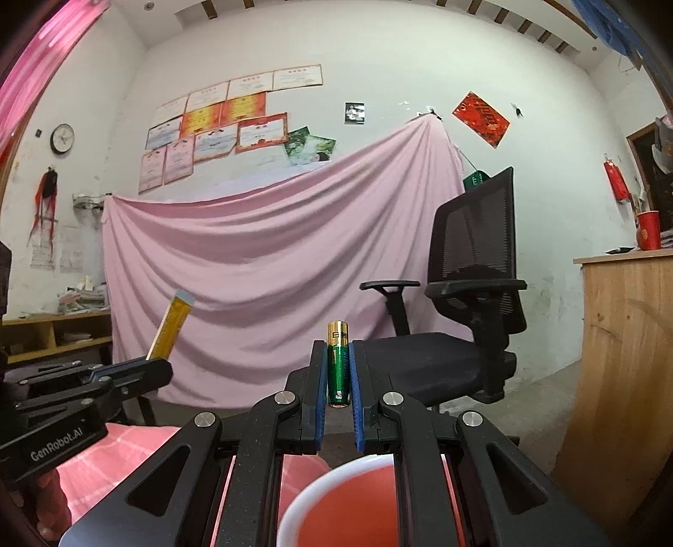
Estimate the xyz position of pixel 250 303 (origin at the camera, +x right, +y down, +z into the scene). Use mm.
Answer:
(-346, 94, 1027)

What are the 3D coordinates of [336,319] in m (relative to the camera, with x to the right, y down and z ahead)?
(0.010, 0.156, 1.050)

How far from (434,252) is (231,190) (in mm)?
949

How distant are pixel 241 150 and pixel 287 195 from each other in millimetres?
392

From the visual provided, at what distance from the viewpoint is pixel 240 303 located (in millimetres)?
1025

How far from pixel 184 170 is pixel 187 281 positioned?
0.621 meters

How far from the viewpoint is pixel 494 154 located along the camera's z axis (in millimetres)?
1123

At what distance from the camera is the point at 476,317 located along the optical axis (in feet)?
1.395

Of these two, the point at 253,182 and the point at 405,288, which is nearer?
the point at 405,288

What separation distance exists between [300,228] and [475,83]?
1538 mm

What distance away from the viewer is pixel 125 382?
0.097m

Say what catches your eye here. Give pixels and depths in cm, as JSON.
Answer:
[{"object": "card", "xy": [170, 327], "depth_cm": 13.8}]

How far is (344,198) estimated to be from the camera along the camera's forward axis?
1.076 meters

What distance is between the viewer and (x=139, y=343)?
38.45 inches

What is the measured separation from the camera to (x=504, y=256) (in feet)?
1.782

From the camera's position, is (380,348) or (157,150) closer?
(380,348)

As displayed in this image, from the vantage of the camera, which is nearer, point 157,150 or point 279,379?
point 279,379

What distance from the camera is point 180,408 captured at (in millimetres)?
1073
